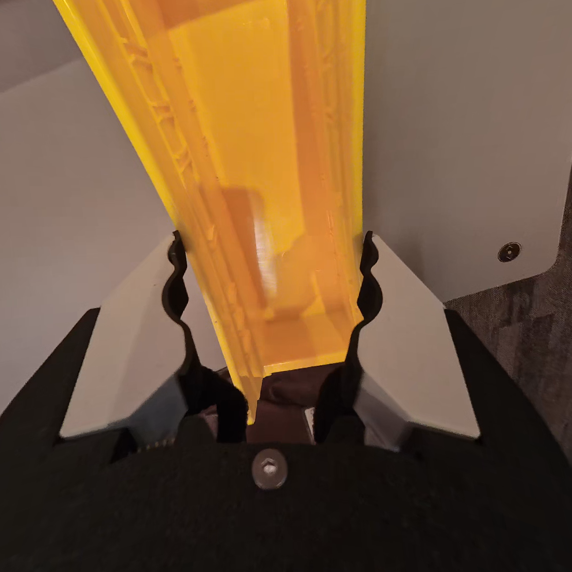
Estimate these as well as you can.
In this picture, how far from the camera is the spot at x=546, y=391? Approximately 70.1 inches.
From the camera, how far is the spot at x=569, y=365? Approximately 65.7 inches.
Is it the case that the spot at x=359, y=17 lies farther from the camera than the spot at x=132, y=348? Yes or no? Yes.
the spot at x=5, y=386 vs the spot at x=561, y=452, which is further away The spot at x=5, y=386.
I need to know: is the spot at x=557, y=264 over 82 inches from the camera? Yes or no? No.
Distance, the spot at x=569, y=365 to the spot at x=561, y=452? Approximately 86.3 inches.
